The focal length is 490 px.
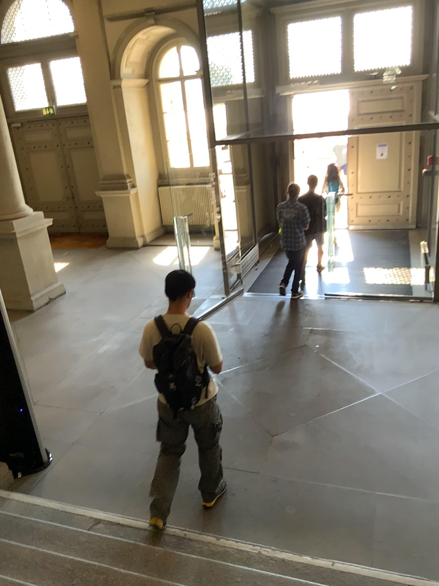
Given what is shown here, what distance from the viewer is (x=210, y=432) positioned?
11.4 ft

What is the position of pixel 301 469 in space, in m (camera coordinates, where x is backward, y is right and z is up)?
(-3.90, 0.67, -1.46)

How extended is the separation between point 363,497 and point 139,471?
1.81 m

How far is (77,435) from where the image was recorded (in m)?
4.55

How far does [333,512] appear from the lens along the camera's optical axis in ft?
11.3

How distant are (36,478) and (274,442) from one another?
2011 millimetres

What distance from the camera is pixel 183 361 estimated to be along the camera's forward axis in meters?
2.97

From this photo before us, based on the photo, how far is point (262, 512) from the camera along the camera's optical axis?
351 centimetres

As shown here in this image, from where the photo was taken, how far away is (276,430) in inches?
172

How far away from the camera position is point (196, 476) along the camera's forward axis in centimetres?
395

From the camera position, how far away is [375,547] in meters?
3.14

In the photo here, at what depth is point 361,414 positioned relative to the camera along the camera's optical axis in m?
4.46

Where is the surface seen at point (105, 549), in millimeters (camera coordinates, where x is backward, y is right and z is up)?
(-2955, -689, -1596)

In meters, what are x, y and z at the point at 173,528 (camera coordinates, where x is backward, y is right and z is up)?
(-3.28, -0.30, -1.63)
